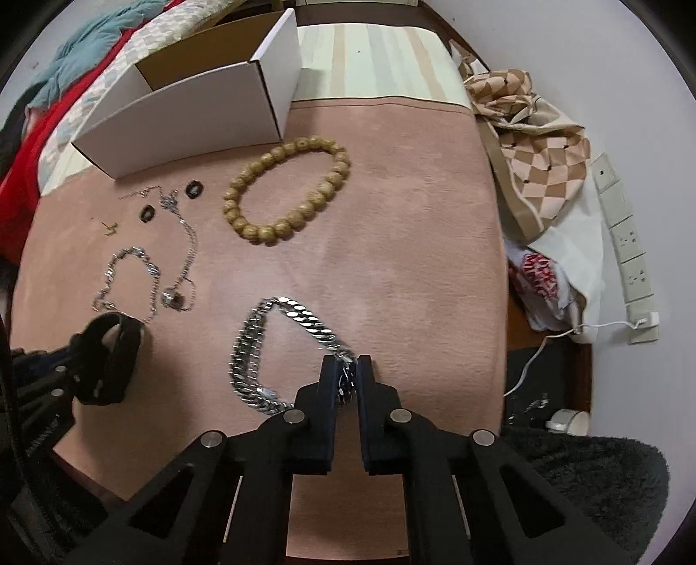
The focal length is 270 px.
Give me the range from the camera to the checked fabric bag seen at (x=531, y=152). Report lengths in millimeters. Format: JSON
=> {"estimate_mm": 455}
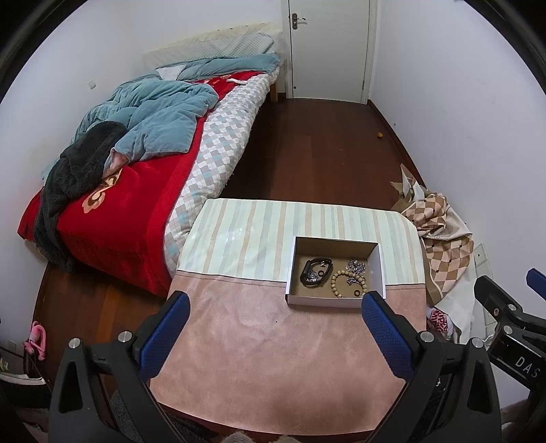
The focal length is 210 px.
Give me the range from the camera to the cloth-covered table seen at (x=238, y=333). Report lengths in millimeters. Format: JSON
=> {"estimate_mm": 377}
